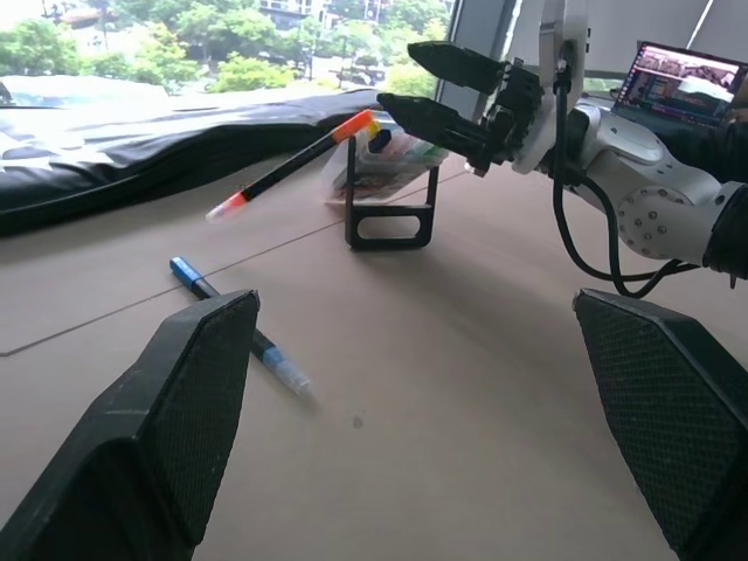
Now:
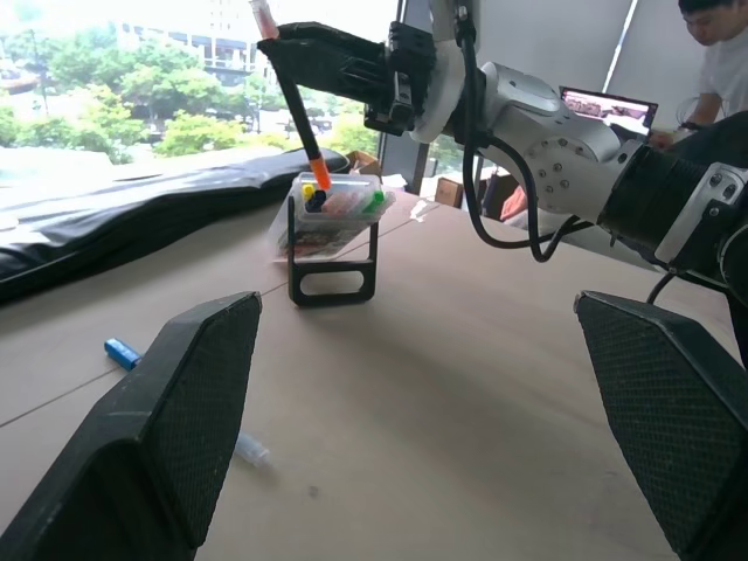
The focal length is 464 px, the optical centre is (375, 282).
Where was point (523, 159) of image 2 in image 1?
moved
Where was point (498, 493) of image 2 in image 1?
[550, 444]
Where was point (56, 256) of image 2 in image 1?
[120, 177]
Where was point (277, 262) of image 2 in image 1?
[330, 203]
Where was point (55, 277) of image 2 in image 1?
[117, 198]
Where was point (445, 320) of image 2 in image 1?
[501, 272]
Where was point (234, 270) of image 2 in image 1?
[288, 206]
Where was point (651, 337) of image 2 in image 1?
on the gripper
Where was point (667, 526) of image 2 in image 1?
on the gripper
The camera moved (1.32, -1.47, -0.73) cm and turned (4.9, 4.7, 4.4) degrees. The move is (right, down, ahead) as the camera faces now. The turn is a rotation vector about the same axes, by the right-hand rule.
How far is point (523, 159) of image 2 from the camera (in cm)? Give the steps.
In image 1: it moved, so can't triangulate
Depth ≈ 27.7 cm
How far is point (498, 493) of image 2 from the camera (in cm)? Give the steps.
In image 1: (550, 444)
Lens distortion: small
Corrected for the turn = (550, 444) rotated by (-4.9, -4.7, -4.4) degrees = (526, 472)
Shift in x = 526 - 498 = 28 px
Pixels from centre = 526 - 375 = 151 px
Depth = (focal length · move right - pixels from centre · move ahead) / shift = (464 · 1.32 - 151 · (-0.73)) / 28 = (612.48 - (-110.23)) / 28 = 722.71 / 28 = 25.8 cm
